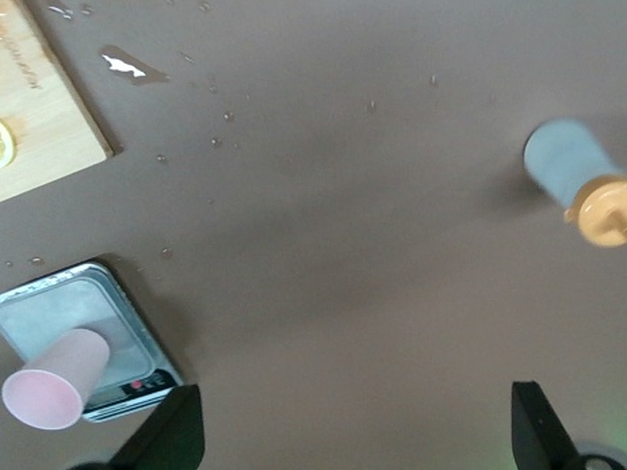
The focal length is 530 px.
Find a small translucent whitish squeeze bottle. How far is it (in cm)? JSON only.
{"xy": [566, 161], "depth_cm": 46.6}
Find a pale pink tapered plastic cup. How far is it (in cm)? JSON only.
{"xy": [48, 392], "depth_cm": 51.1}
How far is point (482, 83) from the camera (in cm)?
51.3
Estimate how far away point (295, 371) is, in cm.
65.4
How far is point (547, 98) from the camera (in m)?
0.518
